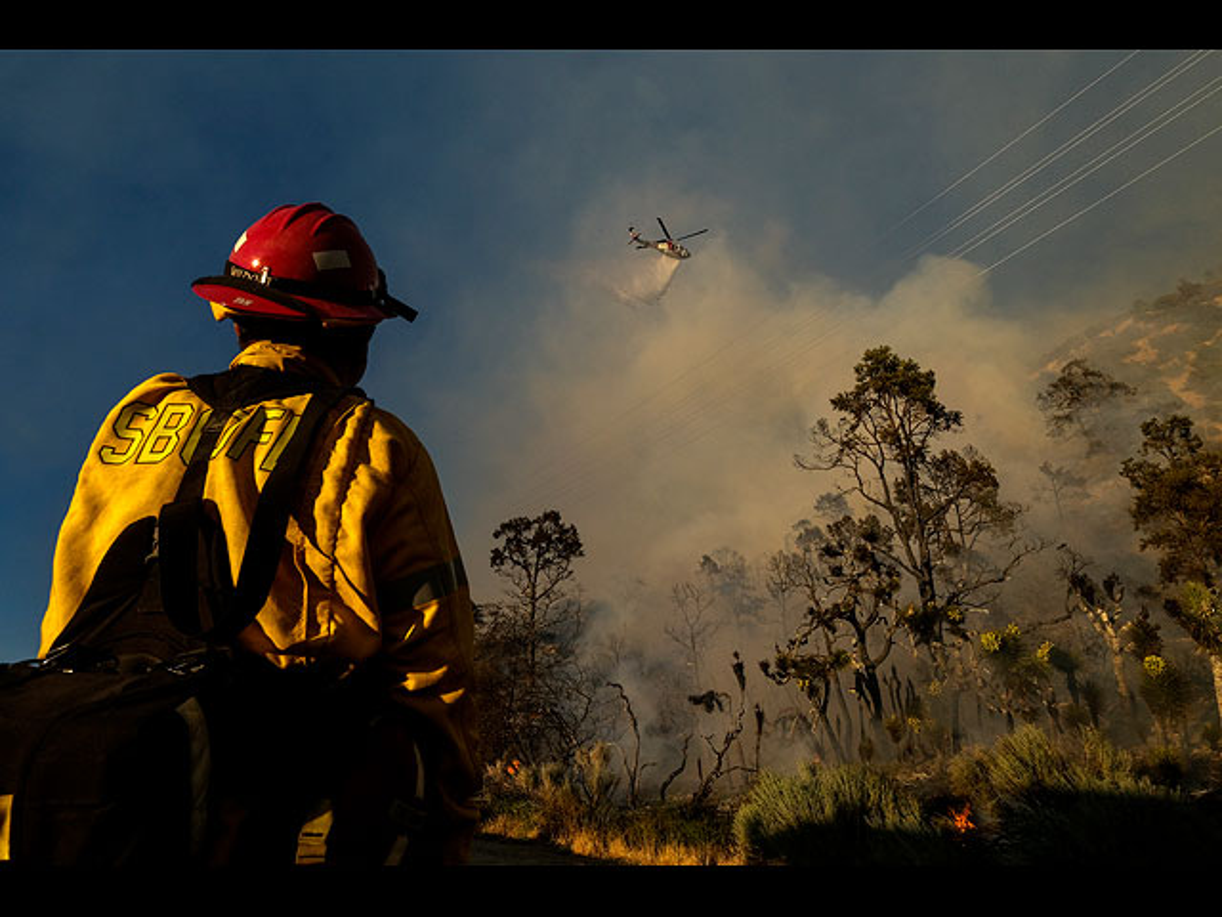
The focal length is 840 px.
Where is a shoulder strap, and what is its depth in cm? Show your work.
Position in the image: (199, 518)
Edges: (193, 635), (277, 373)
Apparent size = √((277 - 193)² + (635 - 373)²) = 275 px
Actual size ≈ 34.3 cm
Distance from the camera = focal length · actual size / apparent size = 840 · 34.3 / 275 = 104.8 cm
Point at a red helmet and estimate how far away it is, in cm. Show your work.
Position in the image: (302, 272)
Edges: (195, 281), (415, 310)
Apparent size = √((415 - 195)² + (310 - 281)²) = 222 px
Actual size ≈ 36.7 cm
Distance from the camera = focal length · actual size / apparent size = 840 · 36.7 / 222 = 138.9 cm
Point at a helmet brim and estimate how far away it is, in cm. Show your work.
Position in the image: (293, 304)
Edges: (191, 289), (415, 318)
Apparent size = √((415 - 191)² + (318 - 289)²) = 226 px
Actual size ≈ 36.5 cm
Distance from the camera = focal length · actual size / apparent size = 840 · 36.5 / 226 = 135.7 cm
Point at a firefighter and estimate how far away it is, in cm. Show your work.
Position in the image: (333, 541)
Edges: (235, 243), (407, 856)
Apparent size = √((407 - 235)² + (856 - 243)²) = 637 px
Actual size ≈ 84.1 cm
Distance from the camera = focal length · actual size / apparent size = 840 · 84.1 / 637 = 110.9 cm
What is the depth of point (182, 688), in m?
0.888
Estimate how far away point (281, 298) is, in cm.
133.4
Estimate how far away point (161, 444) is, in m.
1.162
